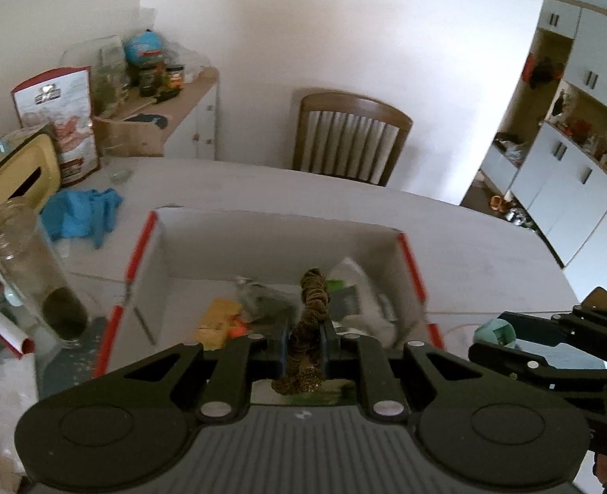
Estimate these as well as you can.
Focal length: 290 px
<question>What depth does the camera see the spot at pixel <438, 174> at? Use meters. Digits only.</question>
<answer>1.322</answer>
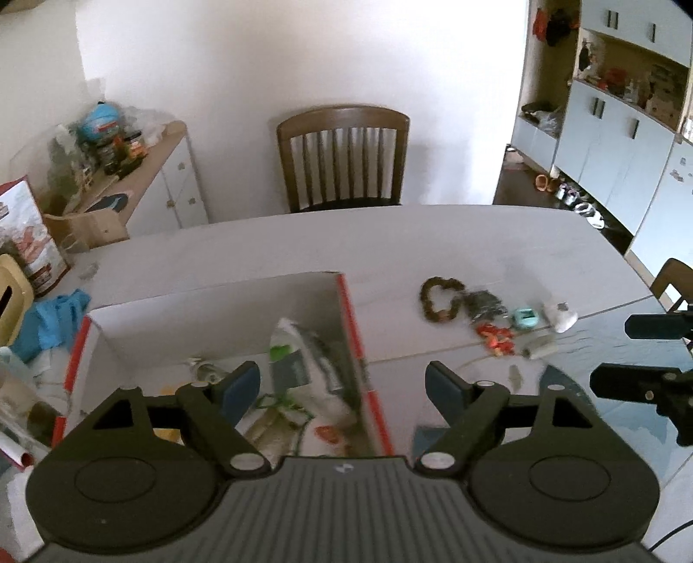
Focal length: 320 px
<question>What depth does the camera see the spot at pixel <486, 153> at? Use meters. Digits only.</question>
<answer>1.219</answer>
